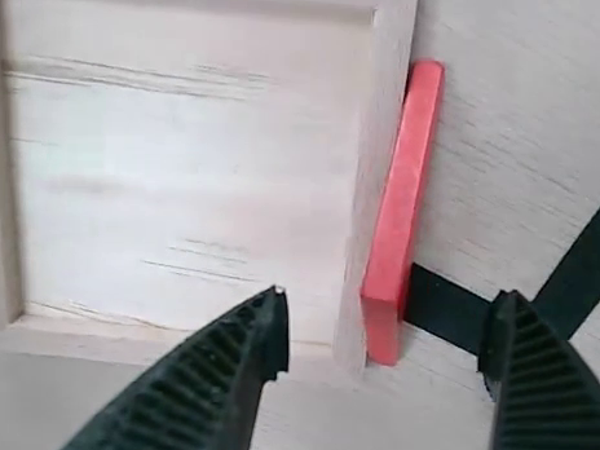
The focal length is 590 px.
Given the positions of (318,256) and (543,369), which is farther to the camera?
(318,256)

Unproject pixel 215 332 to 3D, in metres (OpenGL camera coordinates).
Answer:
(-0.016, -0.021, -0.113)

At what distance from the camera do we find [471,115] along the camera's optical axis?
6.51 inches

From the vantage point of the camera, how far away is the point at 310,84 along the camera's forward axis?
0.163 metres

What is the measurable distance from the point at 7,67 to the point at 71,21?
24 millimetres

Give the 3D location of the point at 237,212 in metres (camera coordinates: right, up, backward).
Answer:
(-0.019, 0.004, -0.177)

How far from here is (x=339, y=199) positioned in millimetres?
175

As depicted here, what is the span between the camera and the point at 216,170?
0.568 ft

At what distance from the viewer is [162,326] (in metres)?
0.193

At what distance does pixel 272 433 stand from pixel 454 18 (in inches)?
5.83

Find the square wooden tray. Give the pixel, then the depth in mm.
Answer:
(389, 82), 162 mm

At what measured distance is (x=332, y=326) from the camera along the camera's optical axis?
0.191m

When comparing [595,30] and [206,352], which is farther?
[595,30]

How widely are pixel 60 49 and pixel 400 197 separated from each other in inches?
4.00

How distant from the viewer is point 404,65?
16.1 centimetres

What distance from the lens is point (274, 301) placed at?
123mm

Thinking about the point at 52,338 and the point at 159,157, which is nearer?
the point at 159,157
